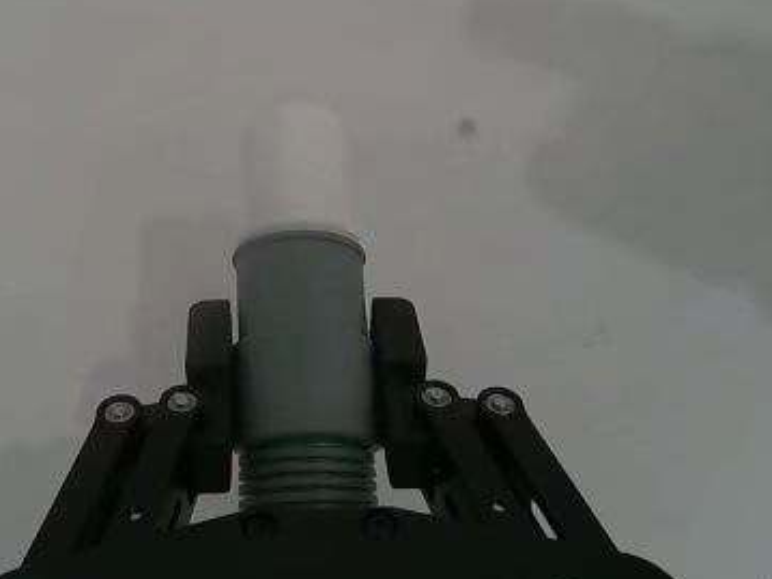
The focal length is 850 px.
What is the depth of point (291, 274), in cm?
15.3
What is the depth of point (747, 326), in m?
0.187
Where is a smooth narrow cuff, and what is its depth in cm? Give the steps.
Location: (297, 306)
Opposite edges: (302, 235), (304, 435)
Size in pixels = sqrt((304 - 302)^2 + (435 - 235)^2) = 200 px
Real size ≈ 3.6 cm
Depth = focal length * real size / size in pixels = 850 * 3.6 / 200 = 15.3 cm
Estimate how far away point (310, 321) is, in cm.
14.9
